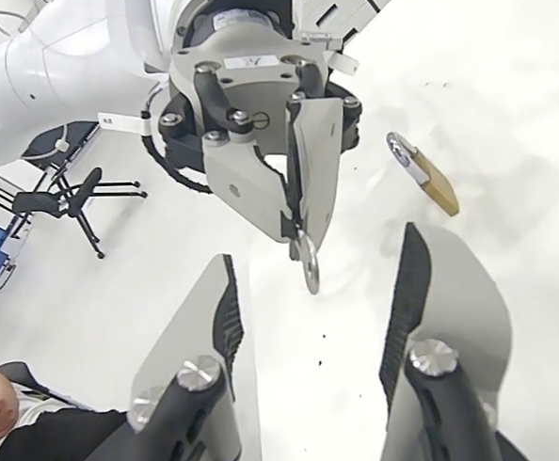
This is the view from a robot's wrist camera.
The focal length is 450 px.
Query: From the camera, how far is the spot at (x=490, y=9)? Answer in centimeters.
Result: 38.1 cm
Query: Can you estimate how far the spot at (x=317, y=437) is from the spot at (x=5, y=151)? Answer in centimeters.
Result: 35.9 cm
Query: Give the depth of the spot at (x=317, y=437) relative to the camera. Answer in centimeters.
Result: 28.4 cm
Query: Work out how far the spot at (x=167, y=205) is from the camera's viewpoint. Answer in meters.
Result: 3.212 m
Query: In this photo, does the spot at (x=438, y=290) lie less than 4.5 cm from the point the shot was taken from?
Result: No
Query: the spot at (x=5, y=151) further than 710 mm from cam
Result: No
